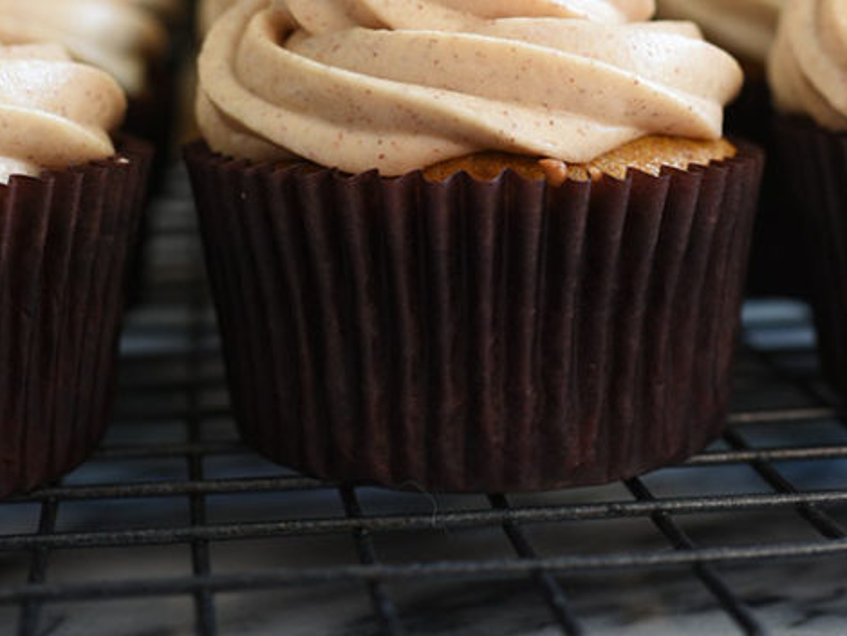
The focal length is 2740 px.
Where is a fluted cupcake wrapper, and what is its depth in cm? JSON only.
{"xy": [475, 315], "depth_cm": 32.8}
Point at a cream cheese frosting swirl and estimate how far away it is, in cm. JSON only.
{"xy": [450, 29], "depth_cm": 33.3}
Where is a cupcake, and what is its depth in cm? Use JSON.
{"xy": [470, 190], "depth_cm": 32.2}
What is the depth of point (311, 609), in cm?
31.8
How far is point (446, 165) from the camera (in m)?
0.33
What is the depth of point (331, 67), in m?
0.33
